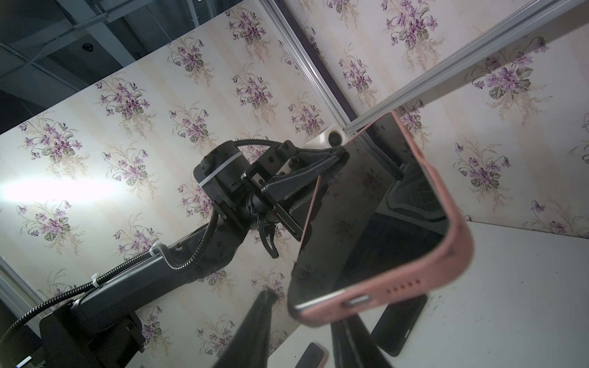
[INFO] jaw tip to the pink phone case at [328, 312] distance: 27 mm
